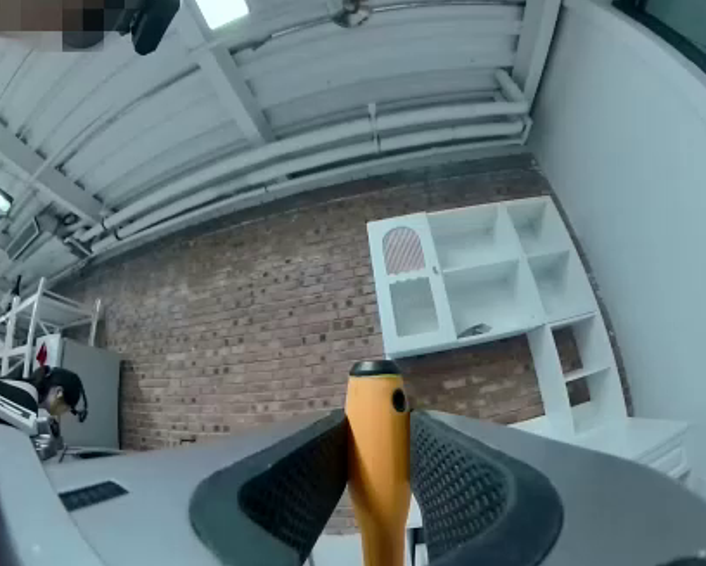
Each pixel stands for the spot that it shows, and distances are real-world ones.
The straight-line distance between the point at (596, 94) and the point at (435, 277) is 1.31 meters.
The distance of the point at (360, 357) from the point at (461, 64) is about 2.00 meters.
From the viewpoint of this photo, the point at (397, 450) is 0.10 meters away.
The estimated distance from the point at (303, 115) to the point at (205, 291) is 1.45 meters.
